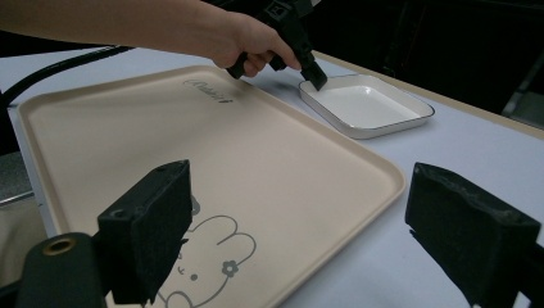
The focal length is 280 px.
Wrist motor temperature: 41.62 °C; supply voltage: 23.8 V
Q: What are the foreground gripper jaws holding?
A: Nothing.
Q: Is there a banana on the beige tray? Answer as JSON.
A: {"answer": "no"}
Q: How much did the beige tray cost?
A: Can't tell from the photo.
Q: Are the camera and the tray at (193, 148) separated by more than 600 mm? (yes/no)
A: no
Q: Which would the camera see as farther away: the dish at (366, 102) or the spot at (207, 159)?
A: The dish at (366, 102), by depth.
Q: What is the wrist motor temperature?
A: The wrist motor temperature is 41.62 °C.
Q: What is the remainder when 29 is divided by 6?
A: The remainder is 5.
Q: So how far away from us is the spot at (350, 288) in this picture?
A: Close to 189 mm.
